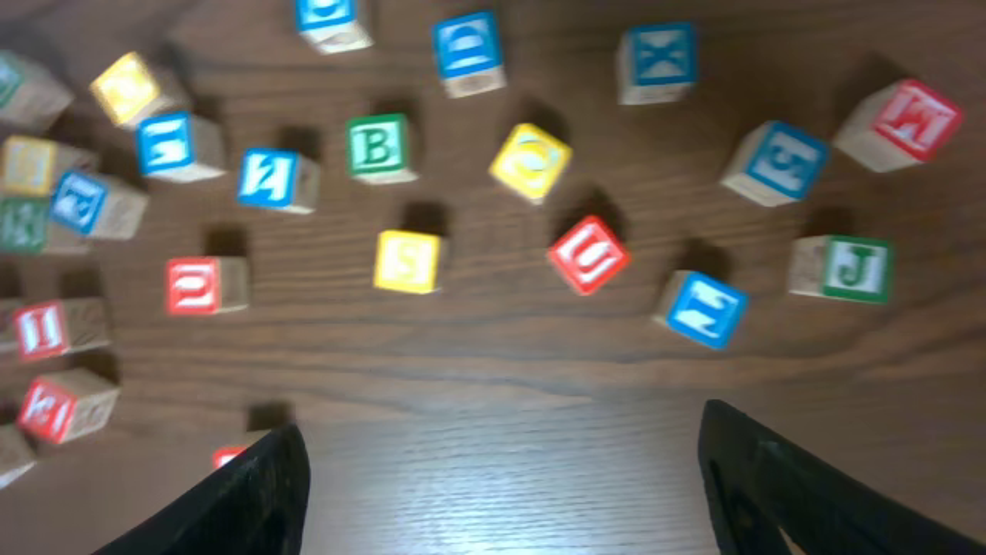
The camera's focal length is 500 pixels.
If the picture were flipped upside down, would the animal-picture cube near (658, 53) be below the blue-faced cube near (775, 167)?
A) yes B) no
A) yes
Which side of the yellow cube near (529, 167) is the blue-faced cube near (775, 167) on, left or right?
A) left B) right
B) right
Which way, right or left in the image, would the blue-faced cube near (775, 167) be shoved if the yellow cube near (529, 167) were pushed straight into it?
A) right B) left
A) right
Within the frame, could more equal-width items be lined up side by side to the left of the animal-picture cube near (658, 53) than to its right?
A) no B) yes
B) yes
